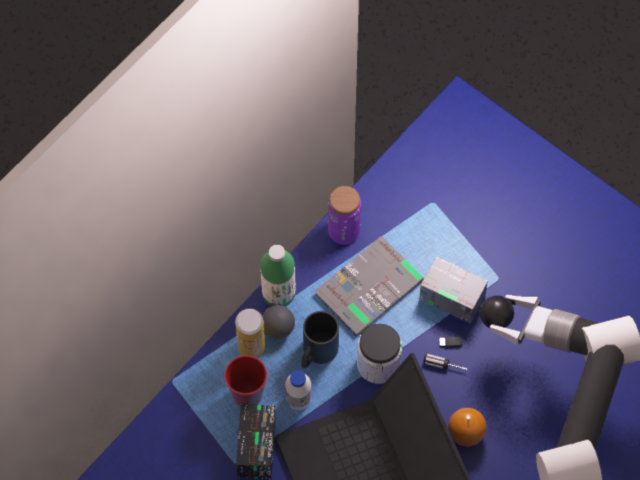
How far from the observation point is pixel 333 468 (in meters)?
4.005

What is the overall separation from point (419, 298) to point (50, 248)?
2.441 feet

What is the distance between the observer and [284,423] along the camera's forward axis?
4.055 metres

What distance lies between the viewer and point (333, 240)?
421.5 centimetres

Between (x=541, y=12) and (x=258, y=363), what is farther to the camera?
(x=541, y=12)

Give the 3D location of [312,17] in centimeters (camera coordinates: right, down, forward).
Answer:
(-1.5, -45.9, 431.4)

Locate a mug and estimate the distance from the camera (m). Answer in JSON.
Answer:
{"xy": [320, 338], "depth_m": 4.126}

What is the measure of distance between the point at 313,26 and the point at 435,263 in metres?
0.594

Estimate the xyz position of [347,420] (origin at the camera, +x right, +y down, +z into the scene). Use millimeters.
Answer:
(53, 349, 4045)

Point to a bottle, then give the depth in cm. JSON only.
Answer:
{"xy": [298, 390], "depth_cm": 398.8}

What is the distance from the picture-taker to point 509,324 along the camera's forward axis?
13.121ft

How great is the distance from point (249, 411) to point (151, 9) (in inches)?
70.97

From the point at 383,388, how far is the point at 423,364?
0.417 ft

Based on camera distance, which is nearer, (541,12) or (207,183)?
(207,183)

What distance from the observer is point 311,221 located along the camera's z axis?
5.172 meters

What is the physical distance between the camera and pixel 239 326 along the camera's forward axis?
399.6cm

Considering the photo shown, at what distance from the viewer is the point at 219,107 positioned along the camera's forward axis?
165.60 inches

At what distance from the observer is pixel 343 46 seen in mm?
4574
